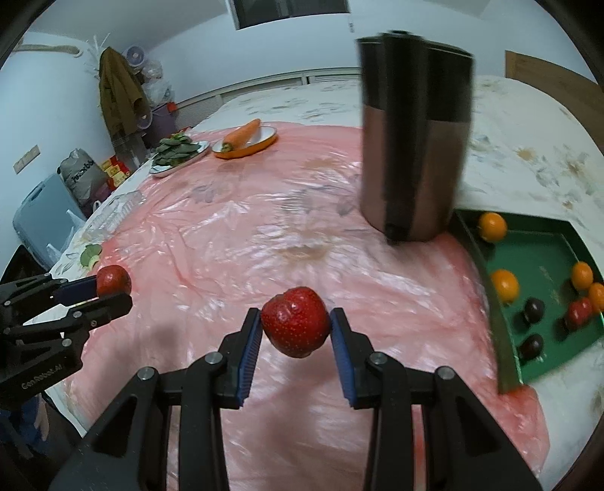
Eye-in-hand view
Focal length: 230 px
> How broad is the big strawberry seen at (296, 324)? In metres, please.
0.030 m
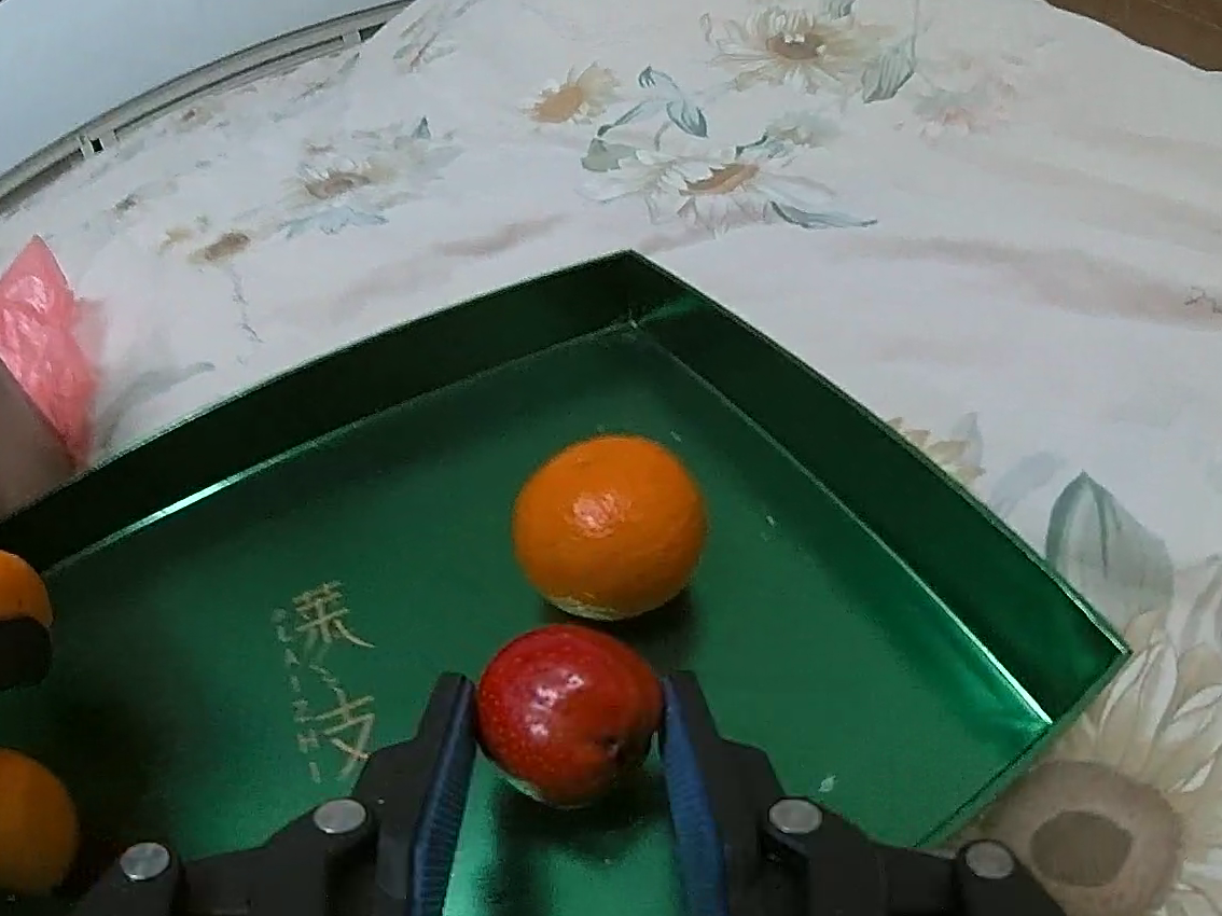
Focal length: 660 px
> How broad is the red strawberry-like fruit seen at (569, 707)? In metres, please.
0.032 m
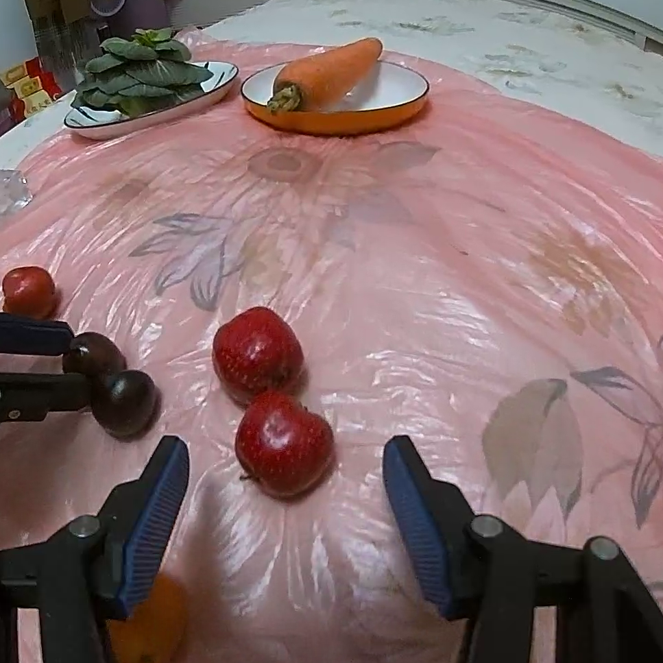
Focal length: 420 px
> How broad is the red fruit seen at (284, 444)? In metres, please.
0.032 m
